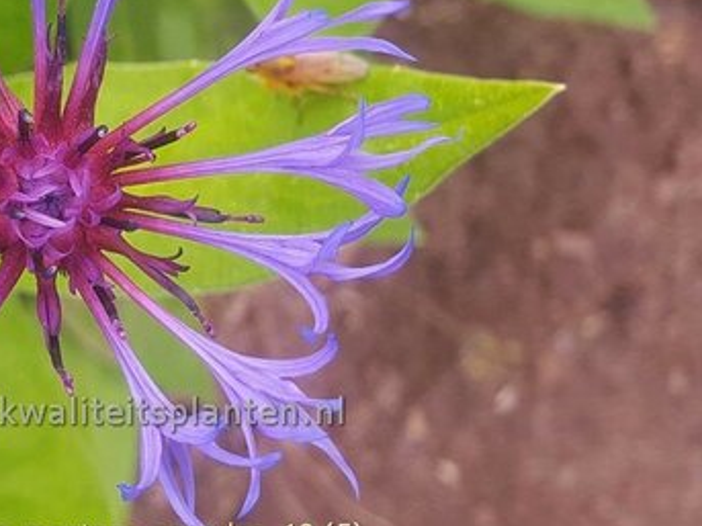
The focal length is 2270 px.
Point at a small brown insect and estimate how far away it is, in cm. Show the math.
Pixel: (312, 72)
Opposite edges: (248, 70), (367, 68)
Apparent size = sqrt((367 - 248)**2 + (70 - 68)**2) = 119 px
Physical size ~ 1.0 cm
Depth = focal length * physical size / apparent size = 2270 * 1.0 / 119 = 19.1 cm
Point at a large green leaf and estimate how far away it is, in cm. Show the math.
Pixel: (293, 119)
Opposite edges: (19, 91), (559, 86)
Apparent size = sqrt((559 - 19)**2 + (91 - 86)**2) = 540 px
Physical size ~ 4.7 cm
Depth = focal length * physical size / apparent size = 2270 * 4.7 / 540 = 19.8 cm
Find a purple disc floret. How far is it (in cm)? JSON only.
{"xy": [46, 166], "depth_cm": 17.7}
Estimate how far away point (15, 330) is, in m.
0.22
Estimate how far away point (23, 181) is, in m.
0.18
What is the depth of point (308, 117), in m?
0.20
